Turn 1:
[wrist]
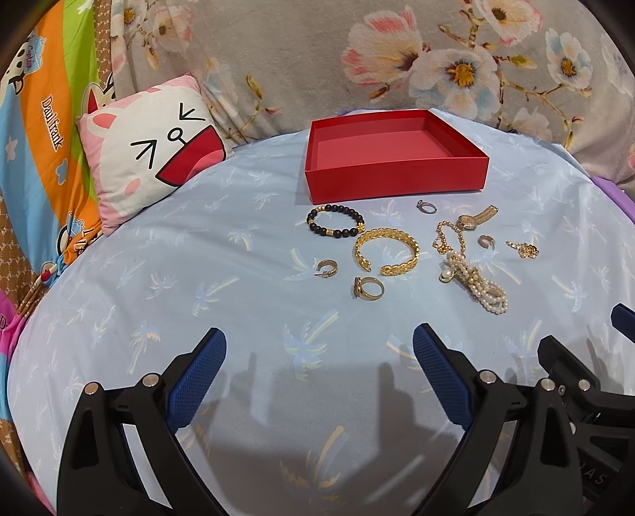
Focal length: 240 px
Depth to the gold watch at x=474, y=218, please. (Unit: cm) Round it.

roughly 23 centimeters

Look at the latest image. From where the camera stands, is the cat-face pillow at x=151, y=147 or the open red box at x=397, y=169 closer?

the open red box

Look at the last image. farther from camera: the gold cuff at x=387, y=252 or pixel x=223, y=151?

pixel x=223, y=151

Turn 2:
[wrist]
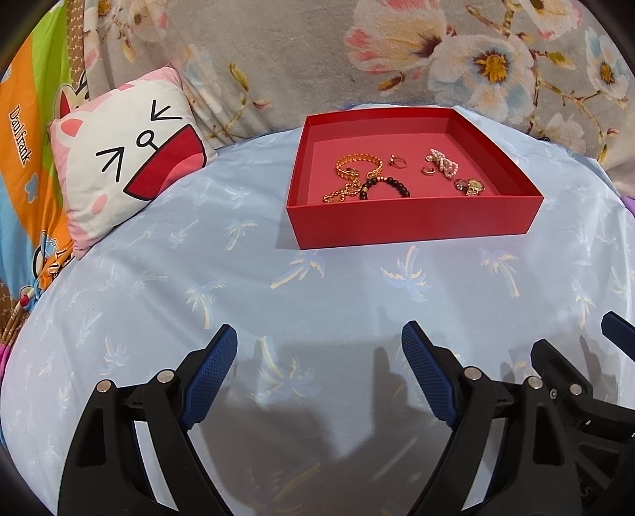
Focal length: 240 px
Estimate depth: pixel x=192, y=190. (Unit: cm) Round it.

roughly 35 centimeters

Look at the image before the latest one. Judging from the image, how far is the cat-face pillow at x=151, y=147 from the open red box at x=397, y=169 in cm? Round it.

roughly 48 centimeters

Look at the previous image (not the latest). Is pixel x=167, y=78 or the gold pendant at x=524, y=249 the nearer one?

the gold pendant at x=524, y=249

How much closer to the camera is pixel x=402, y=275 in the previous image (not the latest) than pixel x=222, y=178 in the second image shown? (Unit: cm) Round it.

15 centimeters

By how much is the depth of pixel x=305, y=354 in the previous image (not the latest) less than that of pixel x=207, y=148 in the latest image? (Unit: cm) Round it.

29 centimeters

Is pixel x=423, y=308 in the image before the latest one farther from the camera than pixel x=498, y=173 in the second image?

nope

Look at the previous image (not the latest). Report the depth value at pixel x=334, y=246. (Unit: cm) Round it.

roughly 24 centimeters

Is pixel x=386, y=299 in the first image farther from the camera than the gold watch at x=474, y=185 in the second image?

nope

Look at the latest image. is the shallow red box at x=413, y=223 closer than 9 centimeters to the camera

nope

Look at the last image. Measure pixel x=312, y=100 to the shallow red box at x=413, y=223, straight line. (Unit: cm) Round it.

roughly 36 centimeters

